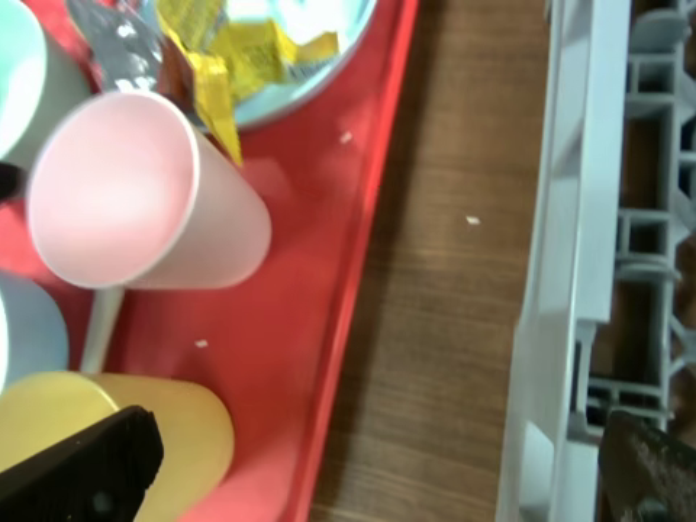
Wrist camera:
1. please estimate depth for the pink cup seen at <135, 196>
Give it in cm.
21.0 cm.
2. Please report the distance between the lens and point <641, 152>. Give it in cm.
20.3 cm.
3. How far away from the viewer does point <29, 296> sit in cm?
25.9 cm.
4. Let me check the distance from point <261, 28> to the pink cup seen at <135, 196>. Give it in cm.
9.8 cm.
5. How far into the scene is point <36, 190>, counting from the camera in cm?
18.9 cm.
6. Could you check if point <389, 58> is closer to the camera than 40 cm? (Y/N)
Y.
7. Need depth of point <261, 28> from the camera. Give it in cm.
22.5 cm.
